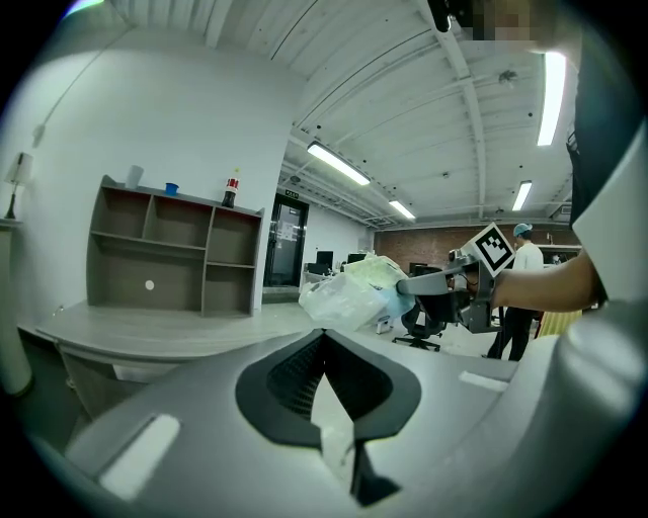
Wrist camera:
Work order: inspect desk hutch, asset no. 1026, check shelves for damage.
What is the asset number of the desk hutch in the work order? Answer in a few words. Asset no. 1026
Order the spot at (349, 294) and point (260, 179) by distance to the camera: which is closest? The spot at (349, 294).
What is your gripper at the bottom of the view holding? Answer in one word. Nothing
In three-dimensional space, how far apart are point (260, 179) and point (197, 283)? ~731 millimetres.
Give the depth of point (387, 175) relative to the camera. ~2730 millimetres.
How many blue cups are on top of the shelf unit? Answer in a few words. Just one
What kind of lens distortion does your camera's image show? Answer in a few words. Wide fisheye distortion
Give an estimate of the distance between point (197, 298) and the spot at (349, 294). ~890 millimetres.
